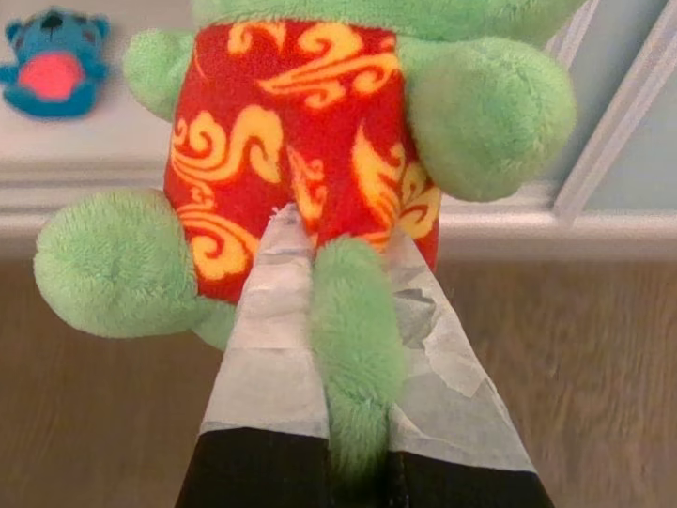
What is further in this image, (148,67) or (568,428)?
(568,428)

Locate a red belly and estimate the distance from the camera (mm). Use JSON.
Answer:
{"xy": [53, 63], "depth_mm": 755}

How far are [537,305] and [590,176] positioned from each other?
192 millimetres

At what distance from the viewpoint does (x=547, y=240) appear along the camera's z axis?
77.5 cm

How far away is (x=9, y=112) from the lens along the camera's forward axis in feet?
2.666

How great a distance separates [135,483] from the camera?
0.677 m

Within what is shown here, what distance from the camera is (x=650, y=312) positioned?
77.8cm

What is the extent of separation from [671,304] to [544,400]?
0.209 meters

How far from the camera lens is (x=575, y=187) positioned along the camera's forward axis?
68.6 cm

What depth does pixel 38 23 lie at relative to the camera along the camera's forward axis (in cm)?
77.9

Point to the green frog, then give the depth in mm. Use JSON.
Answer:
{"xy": [332, 111], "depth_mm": 131}

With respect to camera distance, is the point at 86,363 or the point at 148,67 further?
the point at 86,363

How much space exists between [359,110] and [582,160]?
58.3 centimetres

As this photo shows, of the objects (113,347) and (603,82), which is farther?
(113,347)

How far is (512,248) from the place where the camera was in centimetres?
79.0

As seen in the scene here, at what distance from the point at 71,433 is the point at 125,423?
0.218ft

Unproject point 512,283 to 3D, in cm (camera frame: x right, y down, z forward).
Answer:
(21.9, 3.8, 79.3)

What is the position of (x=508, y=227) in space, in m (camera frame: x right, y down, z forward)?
(0.203, -0.031, 0.753)

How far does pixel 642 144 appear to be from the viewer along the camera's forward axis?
610 millimetres
